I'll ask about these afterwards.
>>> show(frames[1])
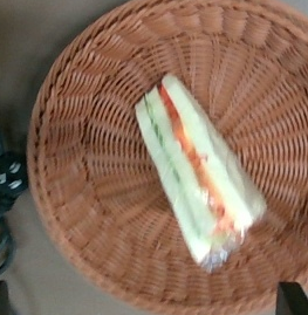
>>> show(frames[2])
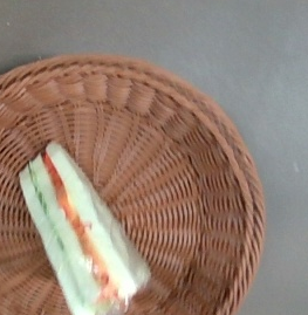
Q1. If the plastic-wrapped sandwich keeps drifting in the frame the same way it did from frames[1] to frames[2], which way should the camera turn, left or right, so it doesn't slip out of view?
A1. left

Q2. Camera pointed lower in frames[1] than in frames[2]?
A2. yes

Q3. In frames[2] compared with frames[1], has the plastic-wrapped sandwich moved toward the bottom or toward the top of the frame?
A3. toward the bottom

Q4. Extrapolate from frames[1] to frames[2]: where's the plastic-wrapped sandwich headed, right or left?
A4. left

